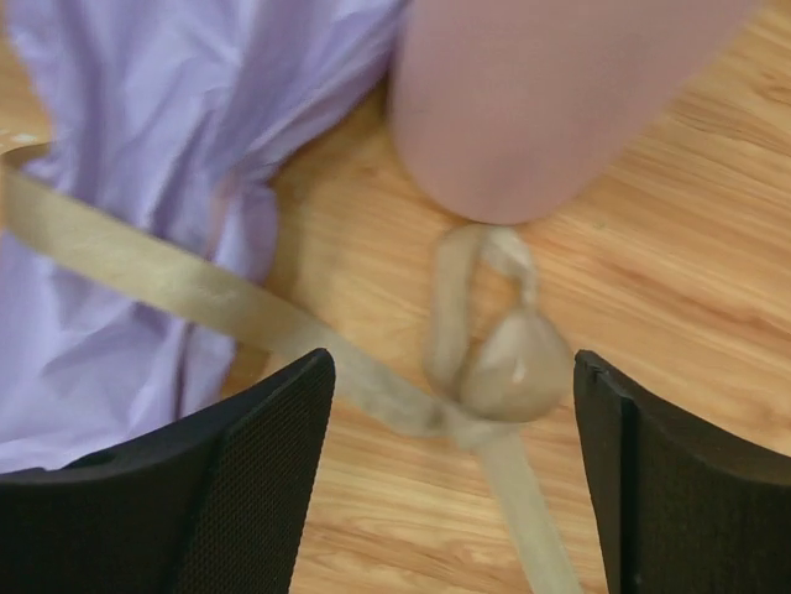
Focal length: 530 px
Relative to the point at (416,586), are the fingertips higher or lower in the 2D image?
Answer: higher
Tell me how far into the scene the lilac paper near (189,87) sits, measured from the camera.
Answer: 23.9 centimetres
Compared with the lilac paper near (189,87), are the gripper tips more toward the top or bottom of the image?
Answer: bottom
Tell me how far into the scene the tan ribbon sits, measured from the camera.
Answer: 30.5 centimetres
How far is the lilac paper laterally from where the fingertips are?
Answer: left: 12.4 centimetres
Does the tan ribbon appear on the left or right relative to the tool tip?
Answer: right
